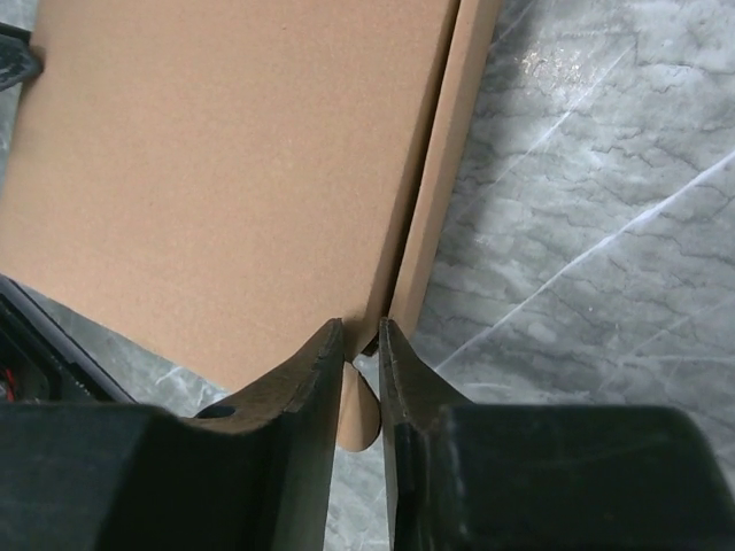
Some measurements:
* **less depth (pixel (688, 119) vs pixel (83, 116)):** pixel (688, 119)
* **camera proximity pixel (201, 316) vs pixel (609, 211):** pixel (609, 211)
* **depth at pixel (462, 70):** 13.0 centimetres
* **measured depth of pixel (650, 147):** 13.5 centimetres
* **depth to pixel (302, 90):** 15.2 centimetres
* **3D dist pixel (302, 90) to pixel (609, 211):** 10.9 centimetres
* **range pixel (650, 147) to pixel (83, 116):** 22.0 centimetres
